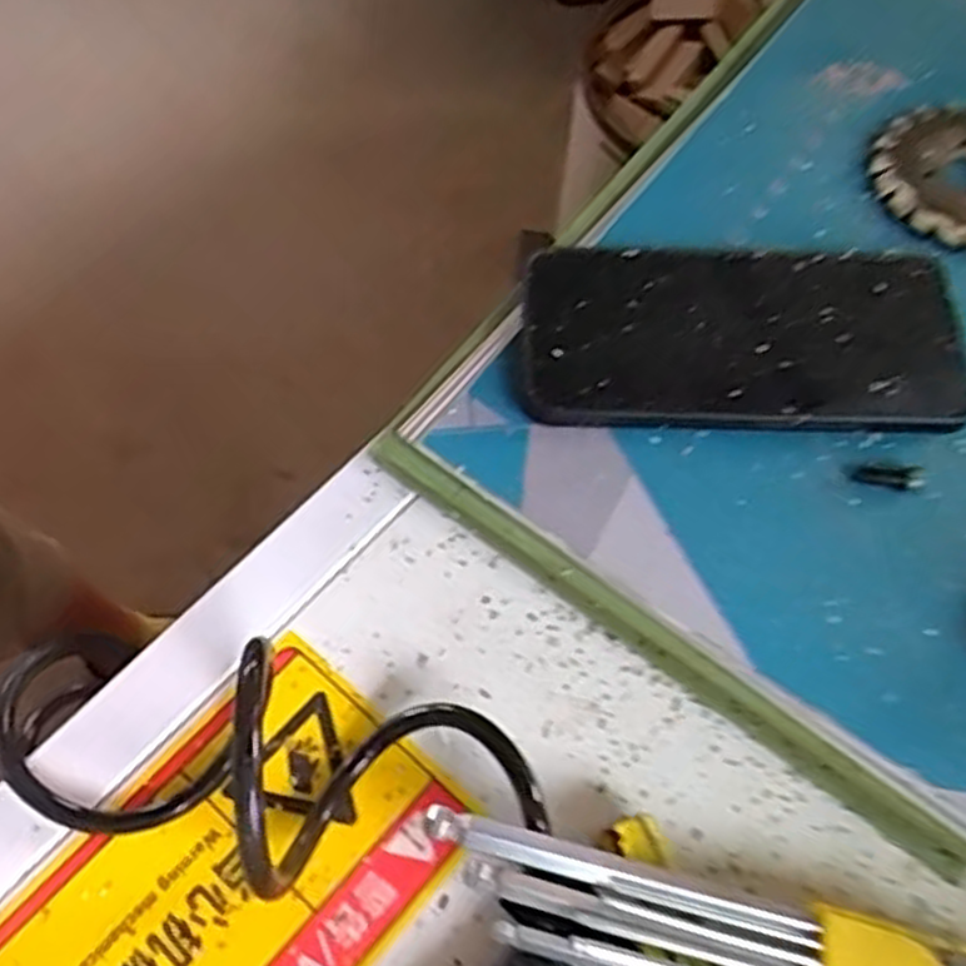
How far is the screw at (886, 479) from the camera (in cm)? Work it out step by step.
Edges: (848, 476), (923, 480)
True size ≈ 2.7 cm
Apparent size = √((923 − 848)² + (480 − 476)²) = 75 px
Focal length ≈ 960 px
Depth = focal length × true size ÷ apparent size = 960 × 2.7 ÷ 75 = 34.6 cm
